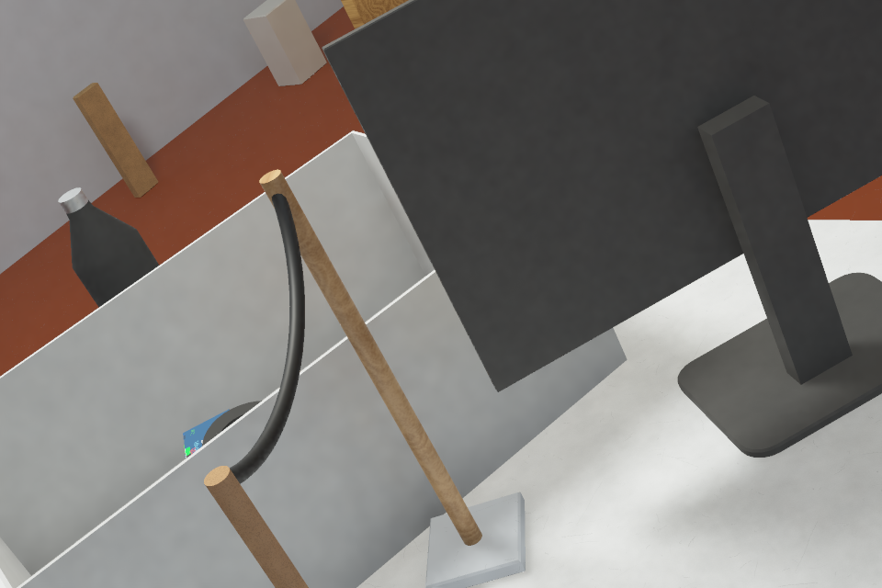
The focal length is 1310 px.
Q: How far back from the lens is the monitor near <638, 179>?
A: ~1.09 meters
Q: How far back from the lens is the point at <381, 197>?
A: ~1.61 meters
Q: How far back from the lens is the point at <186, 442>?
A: ~1.42 meters
